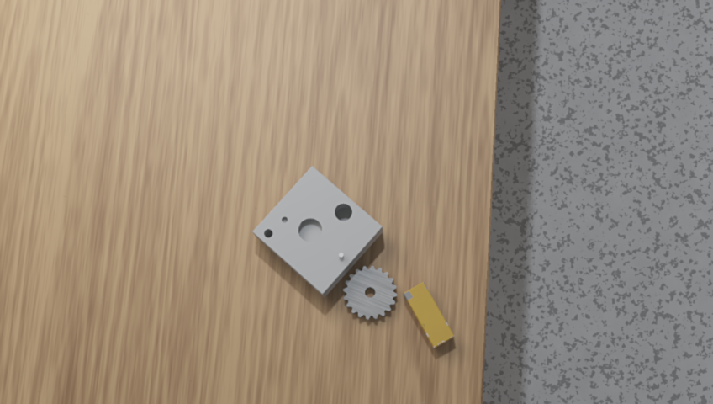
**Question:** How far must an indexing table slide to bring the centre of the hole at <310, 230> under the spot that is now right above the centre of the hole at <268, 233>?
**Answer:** 4.2 centimetres

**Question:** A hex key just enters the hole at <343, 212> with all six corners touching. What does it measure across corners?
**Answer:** 1.8 centimetres

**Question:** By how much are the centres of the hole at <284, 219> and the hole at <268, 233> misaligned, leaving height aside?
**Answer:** 2.1 centimetres

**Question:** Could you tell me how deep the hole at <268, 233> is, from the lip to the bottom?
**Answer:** 1.3 centimetres

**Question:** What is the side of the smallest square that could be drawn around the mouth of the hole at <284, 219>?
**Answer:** 0.6 centimetres

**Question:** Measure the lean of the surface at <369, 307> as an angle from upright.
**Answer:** 90 deg

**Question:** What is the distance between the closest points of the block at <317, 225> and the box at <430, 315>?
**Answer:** 5.8 centimetres

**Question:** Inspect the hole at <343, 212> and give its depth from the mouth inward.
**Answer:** 2.1 centimetres

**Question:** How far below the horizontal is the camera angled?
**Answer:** 79 deg

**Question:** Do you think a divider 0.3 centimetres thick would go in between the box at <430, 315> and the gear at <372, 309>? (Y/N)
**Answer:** Y

